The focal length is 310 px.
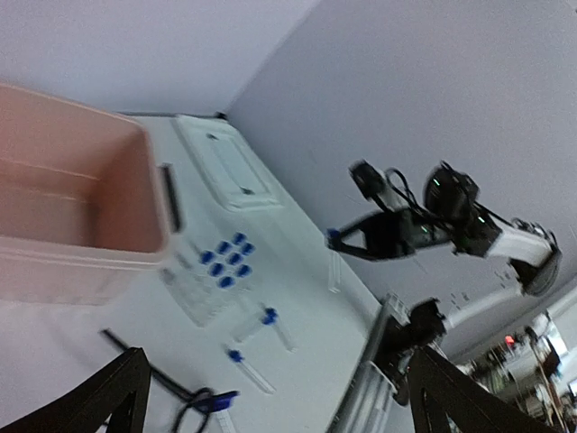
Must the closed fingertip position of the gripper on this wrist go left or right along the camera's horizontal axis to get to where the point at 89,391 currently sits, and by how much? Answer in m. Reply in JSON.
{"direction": "left", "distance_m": 0.050}

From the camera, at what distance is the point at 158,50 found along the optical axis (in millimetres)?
537

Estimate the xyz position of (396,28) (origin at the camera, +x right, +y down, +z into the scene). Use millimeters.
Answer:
(302, -475, 662)

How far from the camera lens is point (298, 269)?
0.64 meters

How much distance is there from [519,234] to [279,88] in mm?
714

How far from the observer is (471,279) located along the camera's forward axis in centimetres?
69.4

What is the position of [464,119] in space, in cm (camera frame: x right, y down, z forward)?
(45.4, -22.5, 63.8)

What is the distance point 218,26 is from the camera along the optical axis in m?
0.59

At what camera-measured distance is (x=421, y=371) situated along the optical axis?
0.275ft

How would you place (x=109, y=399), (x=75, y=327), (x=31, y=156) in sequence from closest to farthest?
(x=109, y=399), (x=75, y=327), (x=31, y=156)

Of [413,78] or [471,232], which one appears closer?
[471,232]

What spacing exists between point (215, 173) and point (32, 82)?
421mm

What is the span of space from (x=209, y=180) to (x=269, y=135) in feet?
1.07

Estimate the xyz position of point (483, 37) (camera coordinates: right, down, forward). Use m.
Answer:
(0.508, -0.433, 0.563)

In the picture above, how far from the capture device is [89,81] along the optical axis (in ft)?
1.55

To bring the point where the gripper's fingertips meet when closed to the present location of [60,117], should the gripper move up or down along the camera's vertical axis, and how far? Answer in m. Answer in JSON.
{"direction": "up", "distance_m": 0.164}

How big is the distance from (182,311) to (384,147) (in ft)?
2.02

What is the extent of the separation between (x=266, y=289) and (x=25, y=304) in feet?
1.27

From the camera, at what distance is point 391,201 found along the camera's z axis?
40.4 cm

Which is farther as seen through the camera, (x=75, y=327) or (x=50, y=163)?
(x=50, y=163)

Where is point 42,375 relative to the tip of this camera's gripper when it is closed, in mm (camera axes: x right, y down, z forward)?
(-239, 113, 121)

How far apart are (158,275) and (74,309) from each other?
13.6cm

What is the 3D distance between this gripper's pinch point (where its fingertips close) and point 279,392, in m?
0.37

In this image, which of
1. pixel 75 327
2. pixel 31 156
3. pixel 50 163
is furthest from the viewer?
pixel 50 163

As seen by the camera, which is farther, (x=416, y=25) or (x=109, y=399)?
(x=416, y=25)

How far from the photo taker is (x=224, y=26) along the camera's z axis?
0.60 meters

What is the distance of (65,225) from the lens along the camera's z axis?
1.117 ft
